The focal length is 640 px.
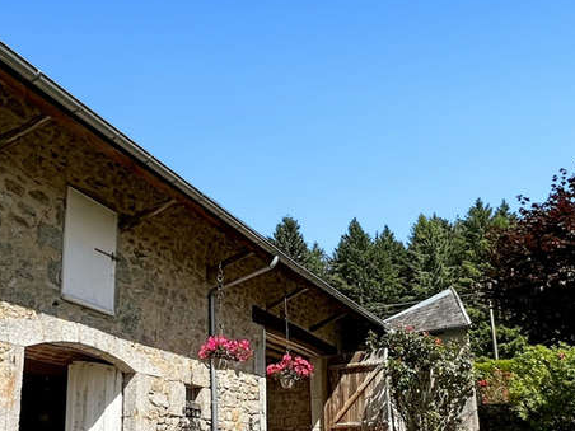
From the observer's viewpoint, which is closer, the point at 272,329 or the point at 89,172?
the point at 89,172

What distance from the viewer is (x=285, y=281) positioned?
9.72 metres

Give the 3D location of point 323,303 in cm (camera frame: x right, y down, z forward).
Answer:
(67, 156, 1088)

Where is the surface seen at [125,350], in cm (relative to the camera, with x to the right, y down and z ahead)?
(-155, 135, 627)

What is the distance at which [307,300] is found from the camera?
33.7ft

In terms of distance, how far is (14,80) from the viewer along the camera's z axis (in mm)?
4834

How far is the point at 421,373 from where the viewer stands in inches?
400

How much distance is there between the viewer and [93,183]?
6435 mm

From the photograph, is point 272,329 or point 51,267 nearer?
point 51,267

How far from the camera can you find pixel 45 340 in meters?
5.38

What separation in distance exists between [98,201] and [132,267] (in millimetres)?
761

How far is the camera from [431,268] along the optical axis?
129ft

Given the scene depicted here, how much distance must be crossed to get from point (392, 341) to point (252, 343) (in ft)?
9.61

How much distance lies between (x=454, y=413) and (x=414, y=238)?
33431 mm

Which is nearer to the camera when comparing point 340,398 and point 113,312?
point 113,312

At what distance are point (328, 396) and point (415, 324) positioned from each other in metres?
3.64

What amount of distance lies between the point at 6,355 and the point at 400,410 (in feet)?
22.4

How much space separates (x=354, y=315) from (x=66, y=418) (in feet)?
19.0

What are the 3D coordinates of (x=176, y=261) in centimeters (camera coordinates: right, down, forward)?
(-123, 57, 742)

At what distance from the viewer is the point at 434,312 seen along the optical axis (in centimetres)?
1348

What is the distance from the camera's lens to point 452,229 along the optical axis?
1791 inches
